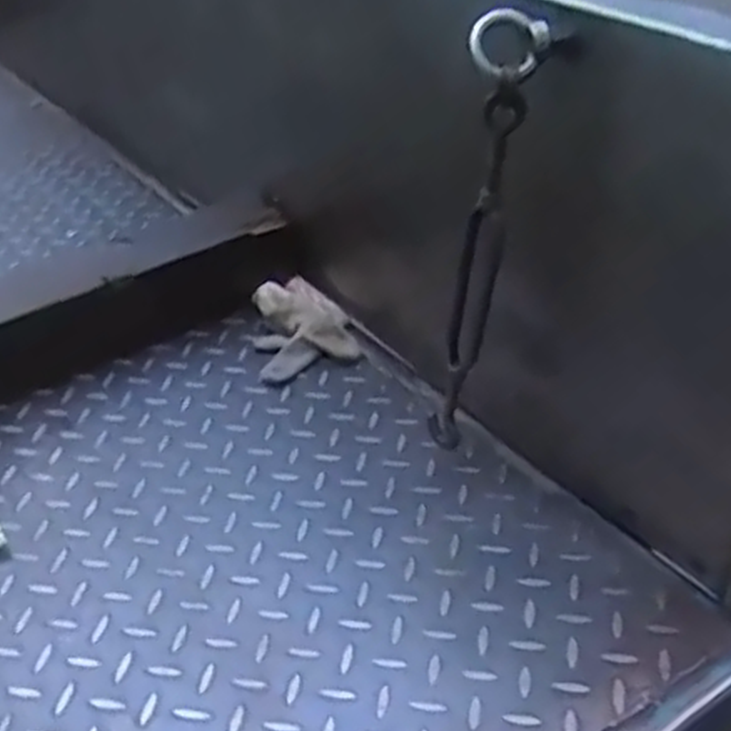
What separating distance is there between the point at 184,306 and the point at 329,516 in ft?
1.446

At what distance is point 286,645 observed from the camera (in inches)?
26.38

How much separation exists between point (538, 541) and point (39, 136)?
3.606 feet

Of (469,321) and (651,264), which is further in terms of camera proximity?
(469,321)

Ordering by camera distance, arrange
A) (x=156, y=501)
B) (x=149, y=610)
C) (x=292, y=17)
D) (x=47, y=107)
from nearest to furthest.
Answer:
(x=149, y=610) < (x=156, y=501) < (x=292, y=17) < (x=47, y=107)

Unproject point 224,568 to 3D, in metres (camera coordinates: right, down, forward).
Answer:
(-0.113, 0.162, 0.735)

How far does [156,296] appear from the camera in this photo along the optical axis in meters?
1.118

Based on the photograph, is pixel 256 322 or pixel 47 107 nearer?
pixel 256 322

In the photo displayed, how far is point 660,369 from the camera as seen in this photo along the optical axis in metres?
0.679

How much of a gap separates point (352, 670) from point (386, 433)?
0.270 metres

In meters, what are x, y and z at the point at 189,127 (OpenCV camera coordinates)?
(-0.224, -0.302, 1.196)

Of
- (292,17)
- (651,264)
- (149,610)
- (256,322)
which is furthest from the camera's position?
(256,322)

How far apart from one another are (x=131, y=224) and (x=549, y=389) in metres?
0.681

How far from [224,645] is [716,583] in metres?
0.363

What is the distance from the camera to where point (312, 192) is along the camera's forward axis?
3.392ft

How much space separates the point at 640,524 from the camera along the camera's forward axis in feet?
2.407

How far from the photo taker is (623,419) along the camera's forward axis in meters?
0.734

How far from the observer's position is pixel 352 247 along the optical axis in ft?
3.357

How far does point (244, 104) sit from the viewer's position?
42.27 inches

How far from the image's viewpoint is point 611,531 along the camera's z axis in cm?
76.1

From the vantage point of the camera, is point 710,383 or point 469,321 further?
point 469,321

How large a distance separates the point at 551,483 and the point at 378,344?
0.256 m

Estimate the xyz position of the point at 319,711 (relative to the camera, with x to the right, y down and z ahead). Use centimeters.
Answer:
(-3.1, 23.6, 62.4)
